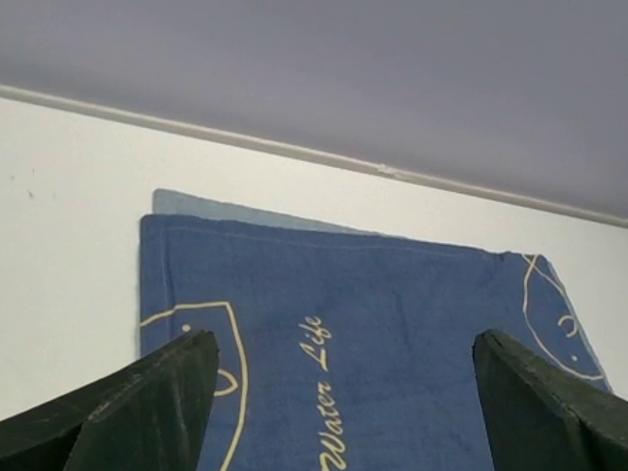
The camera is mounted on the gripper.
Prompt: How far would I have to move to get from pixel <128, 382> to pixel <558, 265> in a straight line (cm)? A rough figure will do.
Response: 78 cm.

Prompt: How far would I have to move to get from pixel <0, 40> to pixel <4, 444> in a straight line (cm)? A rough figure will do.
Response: 65 cm.

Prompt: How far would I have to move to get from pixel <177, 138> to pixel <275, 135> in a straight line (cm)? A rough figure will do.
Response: 13 cm.

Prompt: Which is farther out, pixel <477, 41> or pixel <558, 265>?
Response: Pixel <558, 265>.

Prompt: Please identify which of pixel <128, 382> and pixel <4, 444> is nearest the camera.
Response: Pixel <4, 444>.

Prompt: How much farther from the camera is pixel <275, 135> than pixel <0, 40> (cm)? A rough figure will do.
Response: 13 cm.

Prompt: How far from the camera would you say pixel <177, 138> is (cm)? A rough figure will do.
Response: 68 cm.

